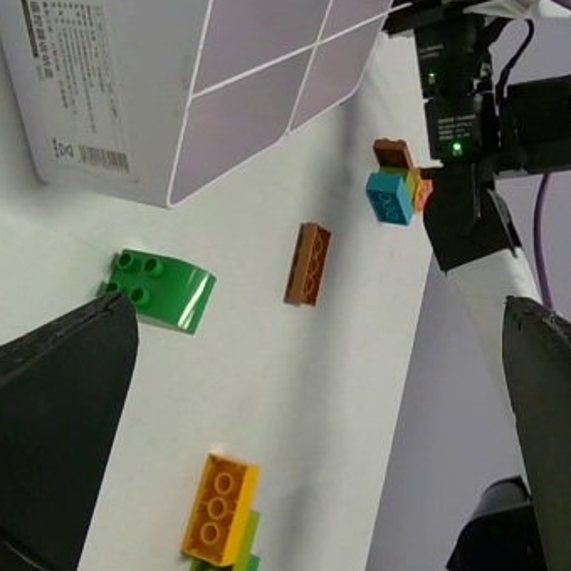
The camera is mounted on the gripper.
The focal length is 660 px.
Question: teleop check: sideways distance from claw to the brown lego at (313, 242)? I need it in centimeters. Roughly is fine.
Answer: Around 2 cm to the left.

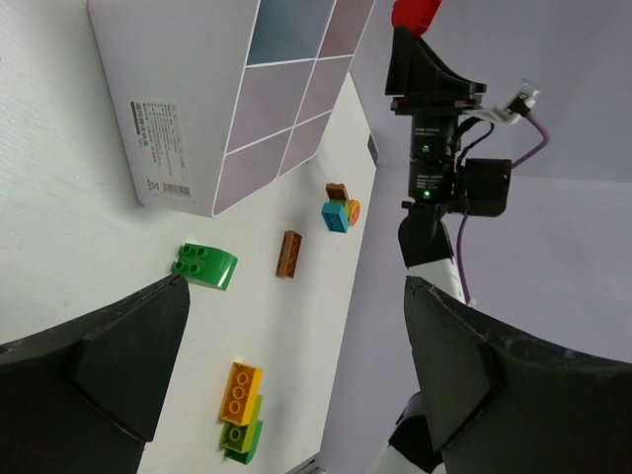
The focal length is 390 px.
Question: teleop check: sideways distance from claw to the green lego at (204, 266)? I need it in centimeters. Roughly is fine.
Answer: Around 9 cm to the left.

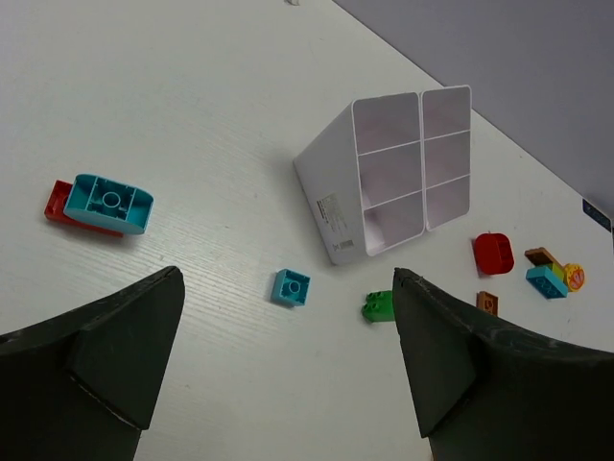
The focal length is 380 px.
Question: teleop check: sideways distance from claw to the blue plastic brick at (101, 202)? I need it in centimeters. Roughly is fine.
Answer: Around 16 cm to the left.

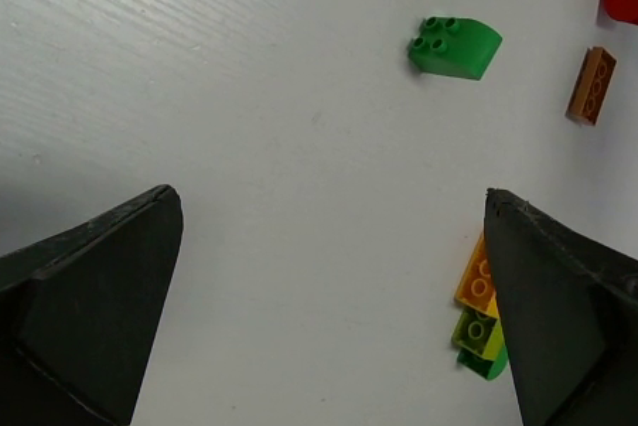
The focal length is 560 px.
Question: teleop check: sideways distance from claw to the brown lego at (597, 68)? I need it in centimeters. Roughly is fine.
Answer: Around 22 cm to the right.

